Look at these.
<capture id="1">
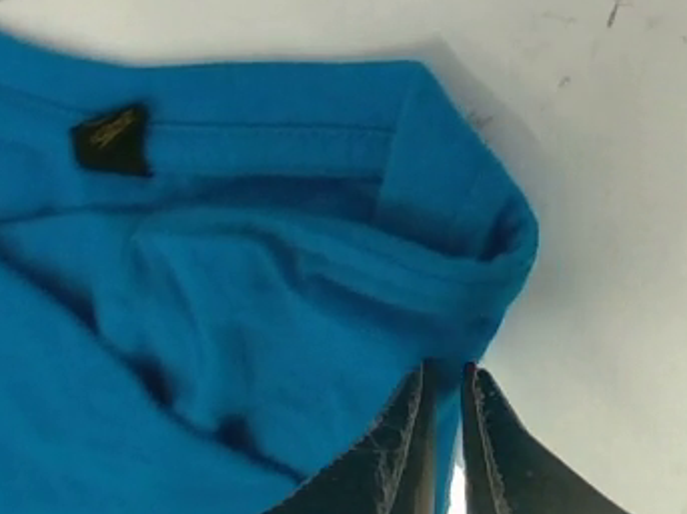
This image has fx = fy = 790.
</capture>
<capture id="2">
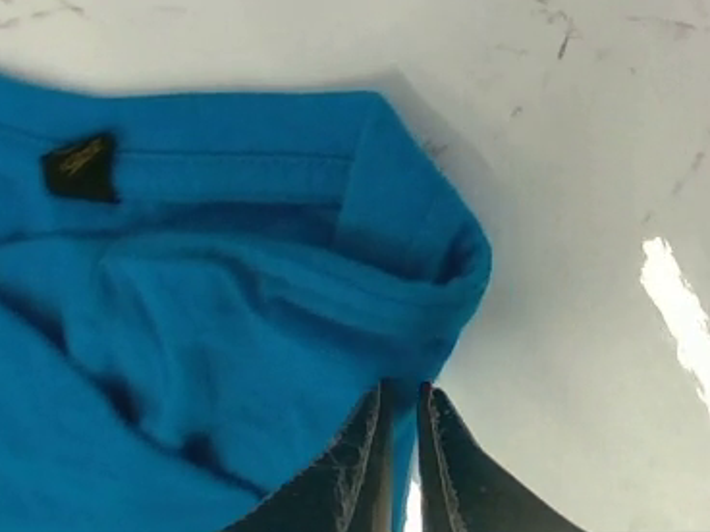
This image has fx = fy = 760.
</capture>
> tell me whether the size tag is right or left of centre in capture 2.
left
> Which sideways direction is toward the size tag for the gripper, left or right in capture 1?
left
